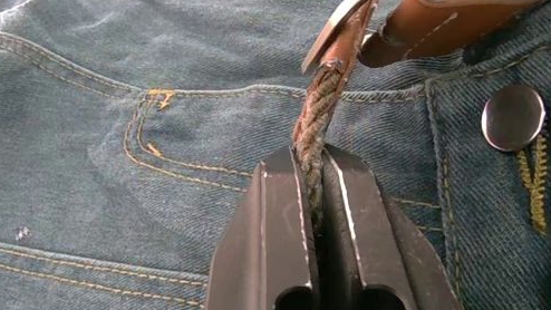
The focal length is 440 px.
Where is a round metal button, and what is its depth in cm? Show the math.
Position in the image: (514, 113)
Edges: (482, 118), (544, 118)
Apparent size = 544 − 482 = 62 px
Actual size ≈ 1.3 cm
Distance from the camera = focal length × actual size ÷ apparent size = 440 × 1.3 ÷ 62 = 9.2 cm
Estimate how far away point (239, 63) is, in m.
0.179
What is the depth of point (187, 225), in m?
0.140
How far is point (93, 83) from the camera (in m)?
0.206
